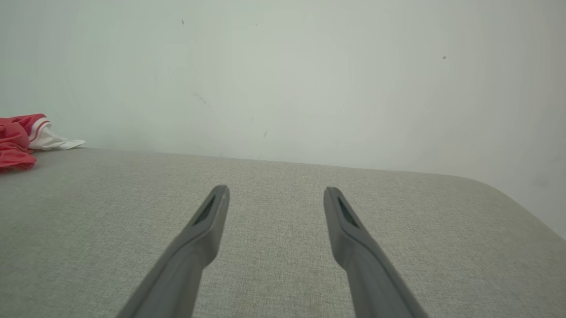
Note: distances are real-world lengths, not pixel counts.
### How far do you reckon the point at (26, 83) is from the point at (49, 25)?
Approx. 18.7cm

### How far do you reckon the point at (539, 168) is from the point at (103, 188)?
Approx. 93.0cm

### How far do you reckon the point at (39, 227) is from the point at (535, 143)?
Approx. 93.3cm

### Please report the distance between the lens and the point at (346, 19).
Approx. 49.3cm

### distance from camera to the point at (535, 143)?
Approx. 56.8cm

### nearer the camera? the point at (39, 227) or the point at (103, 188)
The point at (39, 227)

